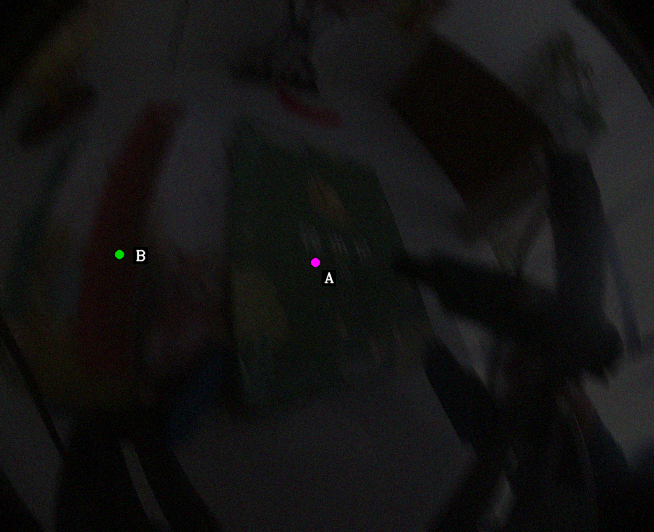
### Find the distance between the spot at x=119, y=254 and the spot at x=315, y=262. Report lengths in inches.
5.0 inches

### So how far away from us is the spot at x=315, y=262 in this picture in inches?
6.6 inches

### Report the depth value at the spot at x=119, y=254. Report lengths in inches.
4.3 inches

